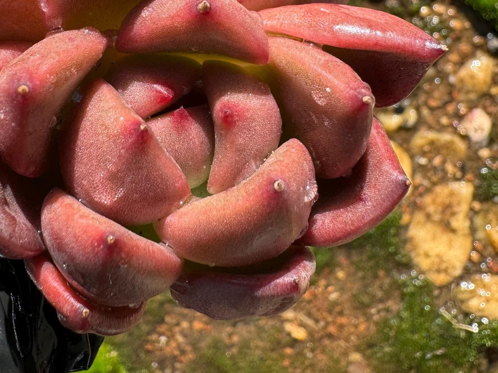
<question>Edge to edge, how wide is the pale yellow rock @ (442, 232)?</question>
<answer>2.0 cm</answer>
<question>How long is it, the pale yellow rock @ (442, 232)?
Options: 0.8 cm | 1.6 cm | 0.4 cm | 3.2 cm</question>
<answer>3.2 cm</answer>
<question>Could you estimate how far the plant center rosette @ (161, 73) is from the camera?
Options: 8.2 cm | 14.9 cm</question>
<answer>14.9 cm</answer>
